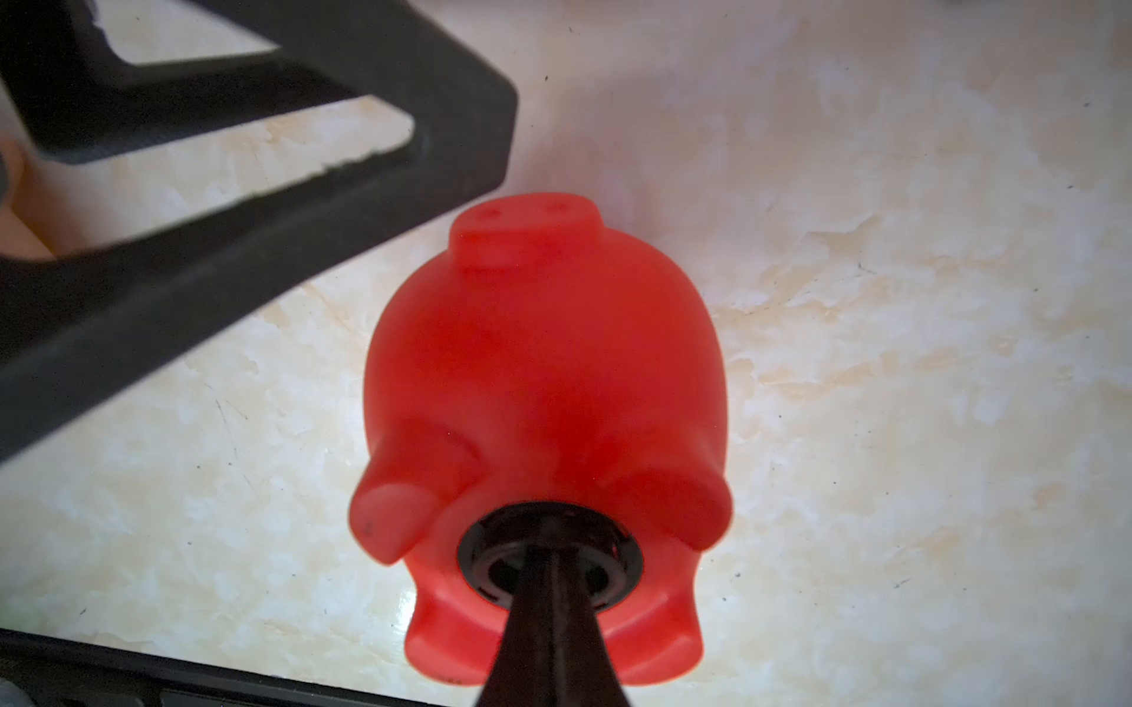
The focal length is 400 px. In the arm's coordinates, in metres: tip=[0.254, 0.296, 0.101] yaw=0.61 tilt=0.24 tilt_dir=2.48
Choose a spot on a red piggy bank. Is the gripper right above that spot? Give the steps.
Red piggy bank: pixel (544, 366)
Spot straight below the gripper: (568, 408)
Gap right in the image ≈ -0.002 m
Gap up in the image ≈ 0.048 m
Image right, in the arm's axes = (cos(yaw), sin(yaw)) = (cos(0.61), sin(0.61)) = (0.820, 0.573)
Image up, in the arm's axes = (-sin(yaw), cos(yaw)) = (-0.573, 0.820)
Move = gap right * image right + gap up * image up = -0.002 * (0.820, 0.573) + 0.048 * (-0.573, 0.820) = (-0.029, 0.038) m
Goal = tip + move = (0.254, 0.296) + (-0.029, 0.038) = (0.225, 0.334) m
Distance to move = sqrt((-0.029)^2 + 0.038^2) = 0.048 m
Lined up (within 0.02 m)? 0.048 >= 0.02, so no
